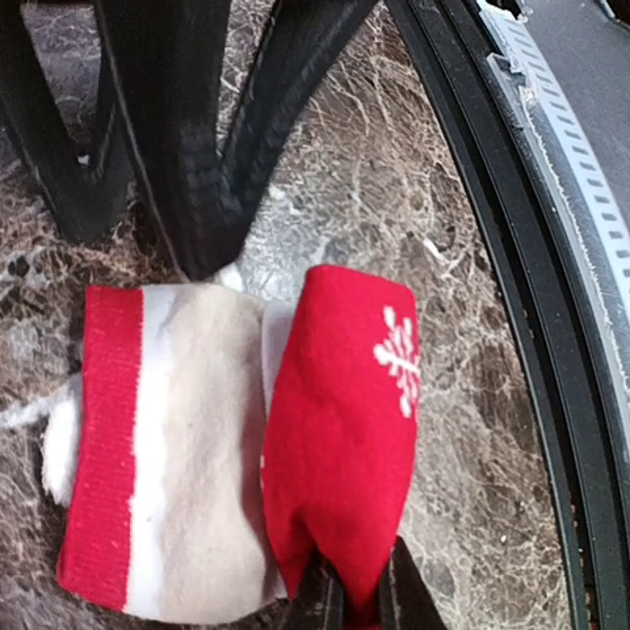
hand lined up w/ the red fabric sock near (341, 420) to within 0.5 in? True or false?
False.
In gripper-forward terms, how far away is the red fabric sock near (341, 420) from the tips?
0.7 cm.
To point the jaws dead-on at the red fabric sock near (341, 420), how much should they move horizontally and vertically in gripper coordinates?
Left 0.4 cm, up 3.2 cm.
